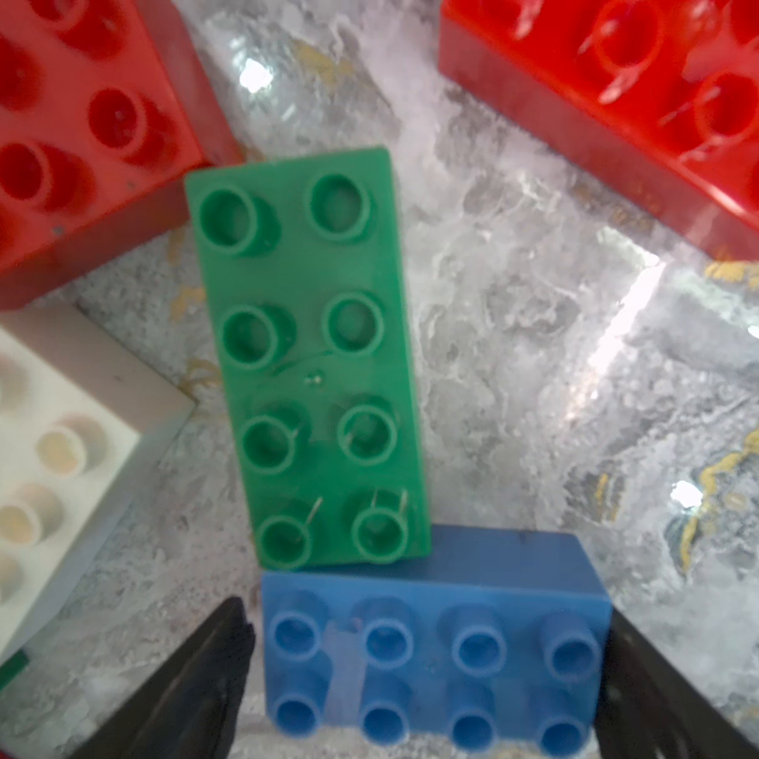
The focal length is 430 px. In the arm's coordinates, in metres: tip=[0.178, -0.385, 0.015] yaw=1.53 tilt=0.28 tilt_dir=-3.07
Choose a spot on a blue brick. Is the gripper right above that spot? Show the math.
Blue brick: pixel (454, 644)
Going straight down, the gripper lands at: (414, 613)
Error right in the picture ≈ 0.008 m
Error up in the picture ≈ 0.011 m (measured parallel to the ground, though from here the point appears below the landing spot)
Picture right, in the arm's axes = (cos(yaw), sin(yaw)) = (cos(1.53), sin(1.53)) = (0.041, 0.999)
Picture up, in the arm's axes = (-sin(yaw), cos(yaw)) = (-0.999, 0.041)
Move = error right × picture right + error up × picture up = 0.008 × (0.041, 0.999) + 0.011 × (-0.999, 0.041) = (-0.011, 0.008) m
New position = tip + move = (0.178, -0.385) + (-0.011, 0.008) = (0.167, -0.377) m
Length of the move = √((-0.011)² + 0.008²) = 0.014 m
Lined up (within 0.02 m)? 0.014 < 0.02, so yes
